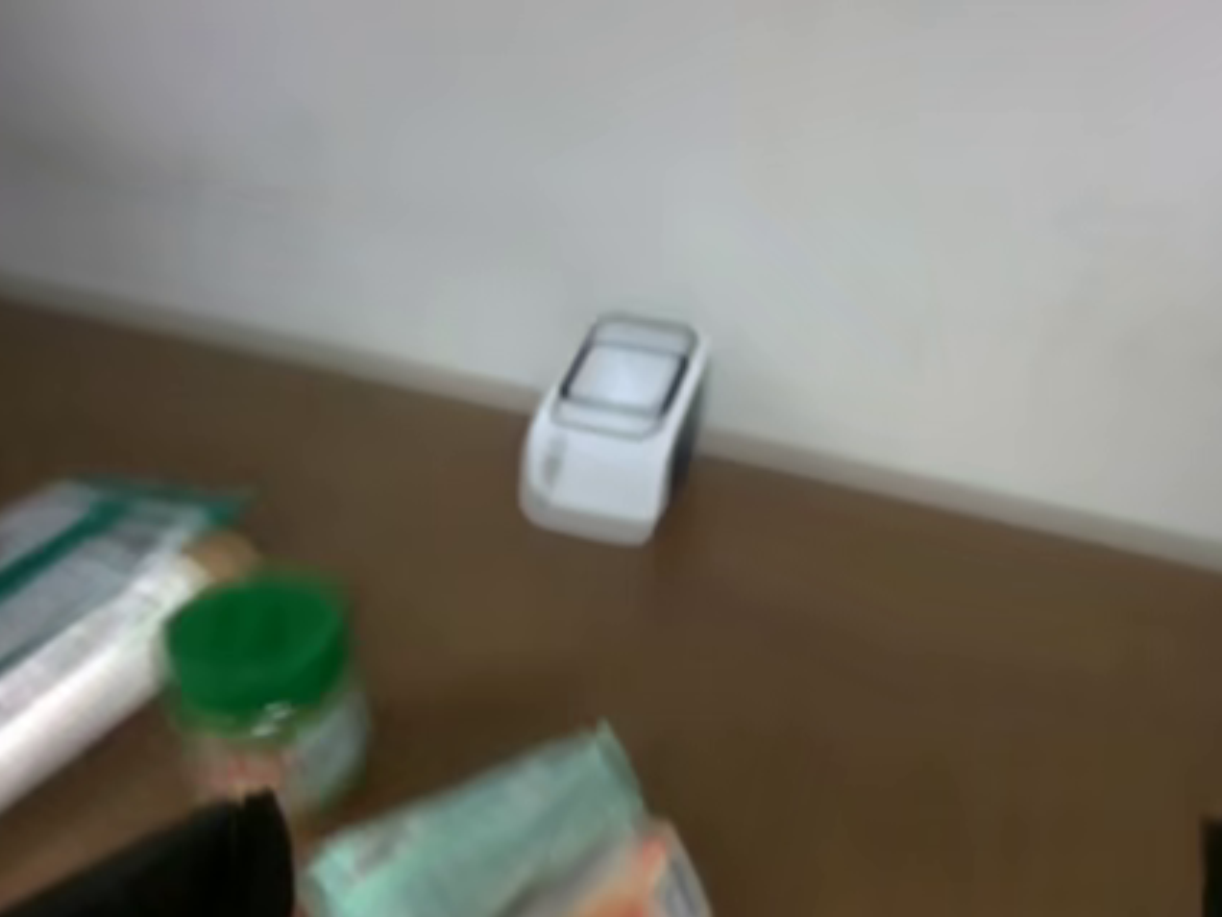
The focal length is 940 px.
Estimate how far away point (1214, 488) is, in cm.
59.7
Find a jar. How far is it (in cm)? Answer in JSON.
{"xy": [269, 716], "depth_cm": 35.5}
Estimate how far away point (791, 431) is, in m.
0.675
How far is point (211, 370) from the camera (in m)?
0.727
